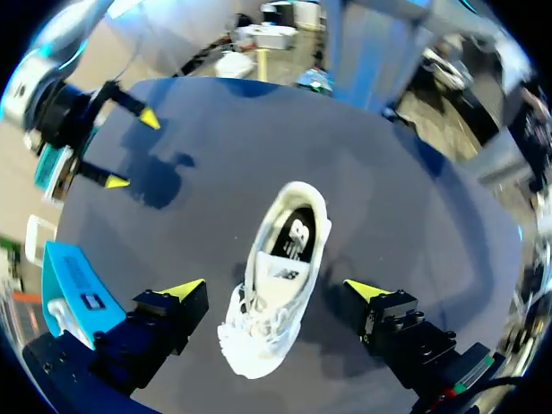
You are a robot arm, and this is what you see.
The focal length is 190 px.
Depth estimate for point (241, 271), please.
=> 285 millimetres.
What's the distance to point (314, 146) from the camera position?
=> 336 millimetres.
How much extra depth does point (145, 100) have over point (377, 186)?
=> 153 millimetres.
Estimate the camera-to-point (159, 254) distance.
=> 305 millimetres.
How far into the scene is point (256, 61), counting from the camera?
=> 1578 millimetres.
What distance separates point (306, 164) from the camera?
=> 327 millimetres.
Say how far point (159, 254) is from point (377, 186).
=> 422 millimetres.
